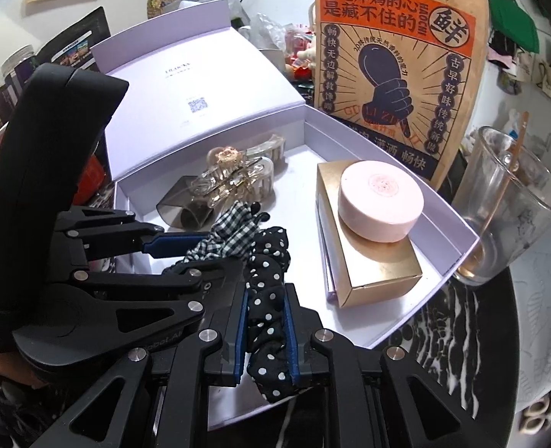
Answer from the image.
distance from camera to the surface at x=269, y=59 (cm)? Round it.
27 centimetres
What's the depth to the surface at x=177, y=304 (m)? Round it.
0.09 metres
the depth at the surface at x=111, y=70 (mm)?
234 millimetres
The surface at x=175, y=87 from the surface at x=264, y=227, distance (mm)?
198 millimetres
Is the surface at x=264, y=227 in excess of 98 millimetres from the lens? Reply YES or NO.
YES
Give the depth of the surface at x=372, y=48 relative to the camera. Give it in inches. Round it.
6 inches
